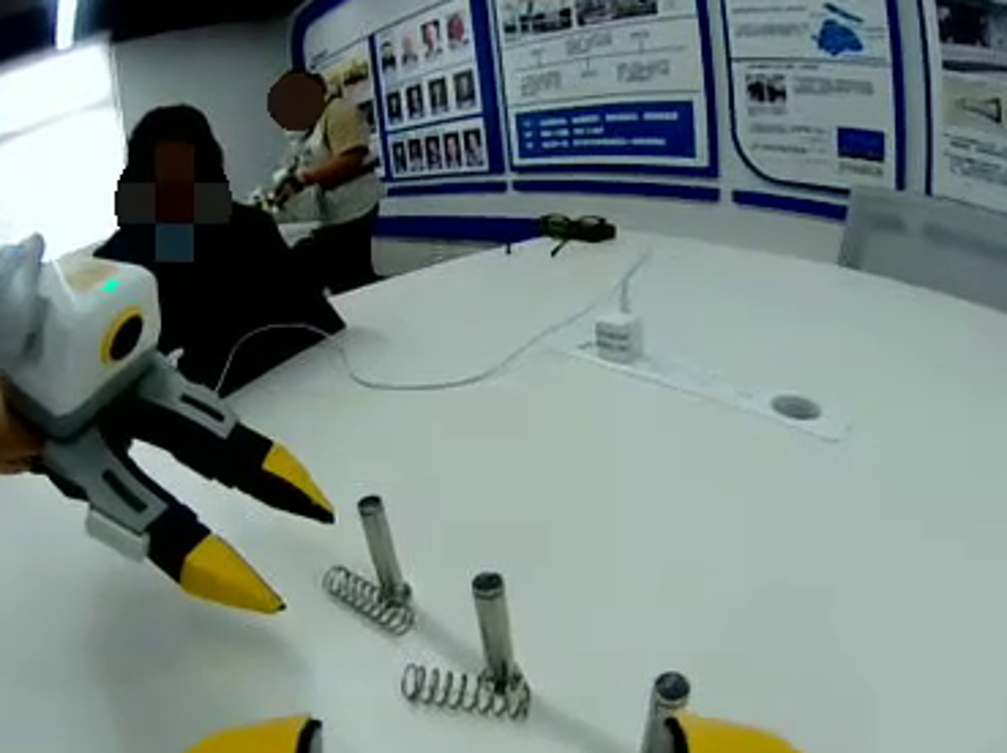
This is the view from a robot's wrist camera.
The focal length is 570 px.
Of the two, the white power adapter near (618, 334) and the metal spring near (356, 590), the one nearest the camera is the metal spring.
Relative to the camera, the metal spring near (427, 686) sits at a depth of 9 inches.
